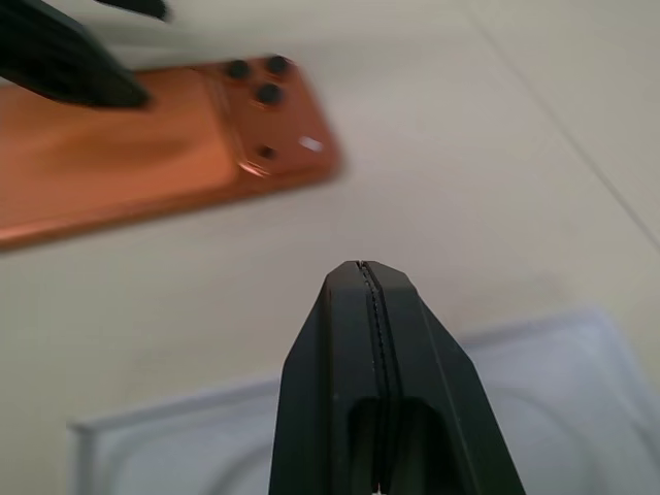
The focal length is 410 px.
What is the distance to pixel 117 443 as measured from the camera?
0.129 meters

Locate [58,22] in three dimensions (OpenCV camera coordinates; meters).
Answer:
(-0.089, -0.075, 0.134)

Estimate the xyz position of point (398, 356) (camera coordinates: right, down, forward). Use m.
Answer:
(0.011, 0.017, 0.063)

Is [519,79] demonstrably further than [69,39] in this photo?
Yes

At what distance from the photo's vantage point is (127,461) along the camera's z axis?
0.415ft

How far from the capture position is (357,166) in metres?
0.208

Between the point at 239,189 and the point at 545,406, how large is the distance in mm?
149

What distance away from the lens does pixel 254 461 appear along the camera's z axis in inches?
5.16

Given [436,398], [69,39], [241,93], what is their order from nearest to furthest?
[436,398] → [69,39] → [241,93]

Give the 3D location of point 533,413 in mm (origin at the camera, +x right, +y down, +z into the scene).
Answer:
(78, 62, 151)

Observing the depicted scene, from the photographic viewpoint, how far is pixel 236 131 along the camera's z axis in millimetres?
188

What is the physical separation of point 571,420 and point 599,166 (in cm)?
14.9

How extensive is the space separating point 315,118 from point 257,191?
2.00 inches

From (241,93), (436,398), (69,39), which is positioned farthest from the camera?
(241,93)

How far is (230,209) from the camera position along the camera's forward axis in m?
0.186

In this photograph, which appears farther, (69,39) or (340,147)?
(340,147)

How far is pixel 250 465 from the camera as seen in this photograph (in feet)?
0.428

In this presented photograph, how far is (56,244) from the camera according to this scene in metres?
0.162

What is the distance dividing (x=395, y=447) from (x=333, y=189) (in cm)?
15.1

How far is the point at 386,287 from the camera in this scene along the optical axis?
0.076m

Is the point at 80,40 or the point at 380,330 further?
the point at 80,40

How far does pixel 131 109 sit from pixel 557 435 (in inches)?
8.46
